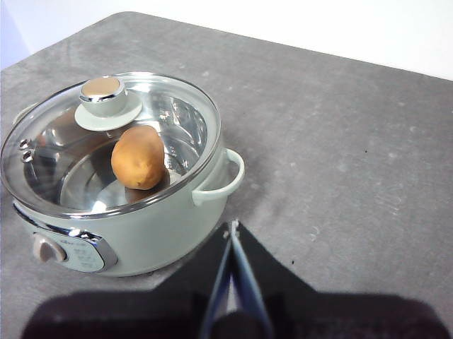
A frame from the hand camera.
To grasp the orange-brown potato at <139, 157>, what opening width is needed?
around 6.3 cm
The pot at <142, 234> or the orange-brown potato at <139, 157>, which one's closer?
the pot
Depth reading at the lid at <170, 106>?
around 43.6 cm
